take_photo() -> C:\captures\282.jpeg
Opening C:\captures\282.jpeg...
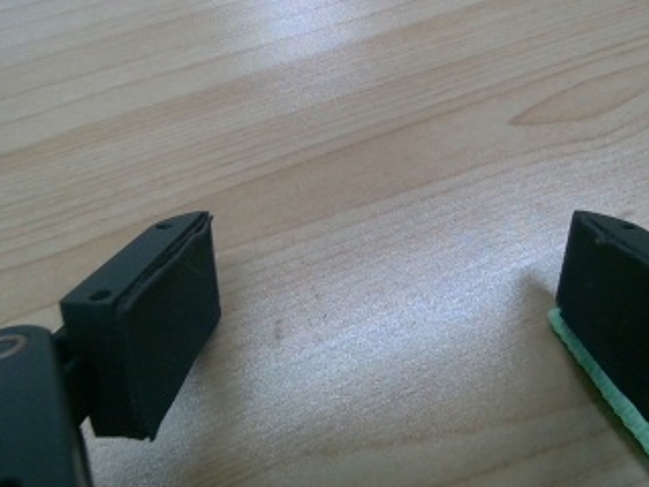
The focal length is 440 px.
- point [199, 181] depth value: 11.8 centimeters
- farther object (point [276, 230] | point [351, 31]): Point [351, 31]
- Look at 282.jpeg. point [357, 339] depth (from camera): 9.8 centimeters
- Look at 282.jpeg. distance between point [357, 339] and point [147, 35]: 11.6 centimeters
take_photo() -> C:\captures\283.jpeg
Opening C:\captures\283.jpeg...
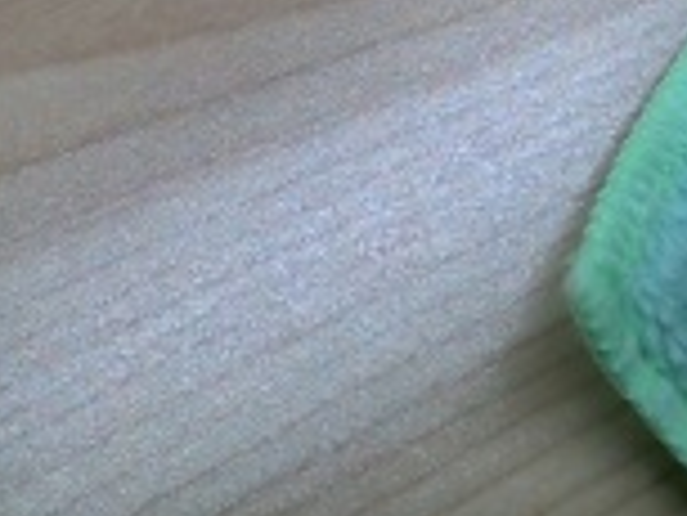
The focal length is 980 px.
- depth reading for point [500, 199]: 10.4 centimeters
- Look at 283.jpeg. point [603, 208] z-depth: 9.6 centimeters
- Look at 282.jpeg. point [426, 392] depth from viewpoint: 9.3 centimeters
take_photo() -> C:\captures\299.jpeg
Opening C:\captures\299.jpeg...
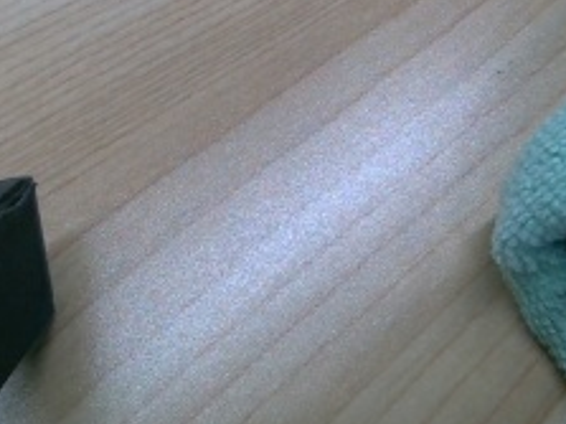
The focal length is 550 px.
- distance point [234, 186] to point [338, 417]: 4.5 centimeters
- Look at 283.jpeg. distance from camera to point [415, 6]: 11.0 centimeters
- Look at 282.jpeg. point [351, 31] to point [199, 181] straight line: 6.8 centimeters
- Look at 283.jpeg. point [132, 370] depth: 9.4 centimeters
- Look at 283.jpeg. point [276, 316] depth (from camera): 9.7 centimeters
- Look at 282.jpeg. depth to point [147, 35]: 14.2 centimeters
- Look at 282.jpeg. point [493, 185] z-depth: 11.2 centimeters
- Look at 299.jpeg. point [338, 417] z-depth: 9.0 centimeters
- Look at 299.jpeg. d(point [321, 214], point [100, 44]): 6.1 centimeters
